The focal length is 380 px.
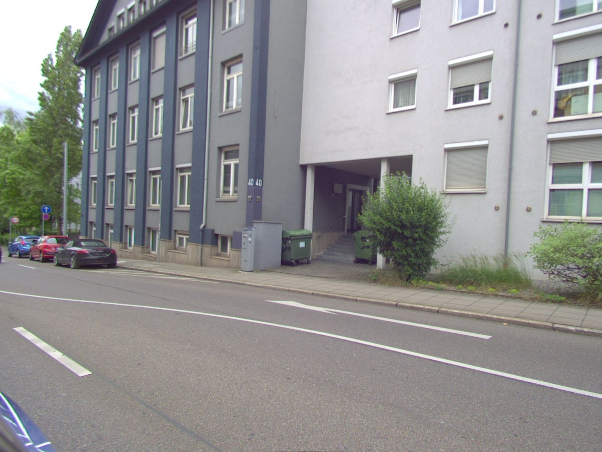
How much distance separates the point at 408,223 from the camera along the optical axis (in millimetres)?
10072

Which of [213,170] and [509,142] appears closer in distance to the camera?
[509,142]

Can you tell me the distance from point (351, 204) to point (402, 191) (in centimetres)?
1017

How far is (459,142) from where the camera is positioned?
12.2m

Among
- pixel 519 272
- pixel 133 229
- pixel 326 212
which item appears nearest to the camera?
pixel 519 272

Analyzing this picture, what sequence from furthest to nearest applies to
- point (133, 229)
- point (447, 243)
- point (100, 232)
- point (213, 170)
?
point (100, 232), point (133, 229), point (213, 170), point (447, 243)

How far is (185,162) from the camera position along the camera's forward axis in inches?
738

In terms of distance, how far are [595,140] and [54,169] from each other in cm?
4074

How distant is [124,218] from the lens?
23605mm

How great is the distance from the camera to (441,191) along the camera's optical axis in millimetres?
11294

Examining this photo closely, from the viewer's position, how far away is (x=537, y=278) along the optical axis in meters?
10.6

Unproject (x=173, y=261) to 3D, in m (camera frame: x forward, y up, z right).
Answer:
(19.06, -1.74, -6.42)

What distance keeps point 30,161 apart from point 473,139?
1542 inches

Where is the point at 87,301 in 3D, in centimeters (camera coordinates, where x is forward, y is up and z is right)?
(843, -162, -471)

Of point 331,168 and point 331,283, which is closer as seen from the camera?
point 331,283

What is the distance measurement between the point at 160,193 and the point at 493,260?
15715 millimetres

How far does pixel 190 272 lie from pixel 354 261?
7011mm

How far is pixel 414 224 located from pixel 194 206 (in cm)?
1125

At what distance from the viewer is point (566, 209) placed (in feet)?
33.9

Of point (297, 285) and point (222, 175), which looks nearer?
point (297, 285)

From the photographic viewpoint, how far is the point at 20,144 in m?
40.0

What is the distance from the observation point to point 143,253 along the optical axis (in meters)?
21.6

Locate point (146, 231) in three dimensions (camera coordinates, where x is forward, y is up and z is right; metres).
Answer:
(21.57, -0.28, -8.79)
